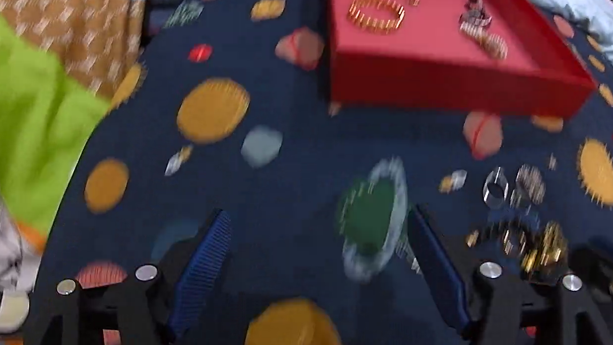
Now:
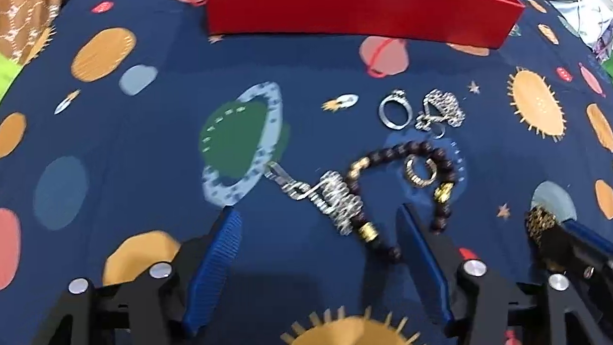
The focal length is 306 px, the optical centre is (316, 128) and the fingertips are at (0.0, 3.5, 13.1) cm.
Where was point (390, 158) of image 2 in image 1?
[492, 234]
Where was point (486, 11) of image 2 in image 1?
[566, 91]
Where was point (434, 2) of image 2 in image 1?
[528, 87]
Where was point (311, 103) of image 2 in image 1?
[429, 184]
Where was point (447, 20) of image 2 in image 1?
[534, 100]
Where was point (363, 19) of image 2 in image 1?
[466, 98]
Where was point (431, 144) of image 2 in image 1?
[521, 220]
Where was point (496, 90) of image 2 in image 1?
[568, 165]
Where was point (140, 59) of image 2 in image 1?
[259, 123]
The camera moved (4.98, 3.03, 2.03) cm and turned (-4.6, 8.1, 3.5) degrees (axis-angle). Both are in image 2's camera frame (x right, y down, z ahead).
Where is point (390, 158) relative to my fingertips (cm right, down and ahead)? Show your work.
Same point in image 1: (492, 234)
Lens distortion: too large to triangulate
Estimated depth ≈ 15.6 cm
Right of the camera = (x − centre x) × depth / focal length = (390 − 316) × 15.6 / 306 = 3.8 cm
Down from the camera = (y − centre y) × depth / focal length = (158 − 128) × 15.6 / 306 = 1.5 cm
From the fingertips = (right, down, depth) − fingertips = (3.8, 1.5, 15.6) − (0.0, 3.5, 13.1) = (3.8, -2.0, 2.5) cm
Would the fingertips close on that exact spot? no
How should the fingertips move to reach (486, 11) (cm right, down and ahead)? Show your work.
Same point in image 1: (566, 91)
Lens distortion: too large to triangulate
Estimated depth ≈ 19.6 cm
Right of the camera ≈ 13.0 cm
Down from the camera ≈ -9.0 cm
From the fingertips = (right, down, depth) − fingertips = (13.0, -9.0, 19.6) − (0.0, 3.5, 13.1) = (13.0, -12.5, 6.5) cm
Would the fingertips close on that exact spot? no
